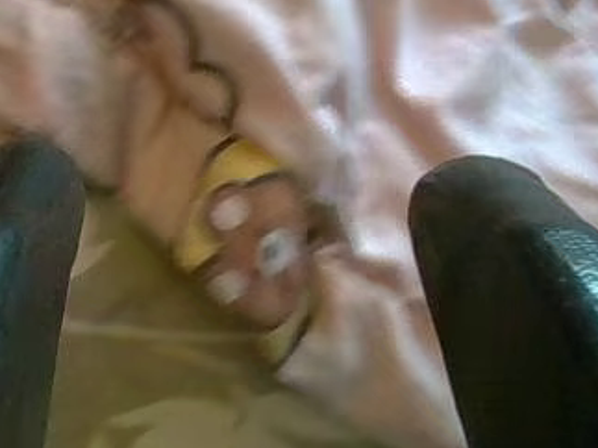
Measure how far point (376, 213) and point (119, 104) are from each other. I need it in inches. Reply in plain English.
Roughly 4.0 in in a straight line.

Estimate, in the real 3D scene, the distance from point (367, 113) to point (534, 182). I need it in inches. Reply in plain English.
Just about 7.8 in.

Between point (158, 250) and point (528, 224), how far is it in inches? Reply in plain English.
~8.1 in

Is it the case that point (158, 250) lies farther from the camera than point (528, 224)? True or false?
true

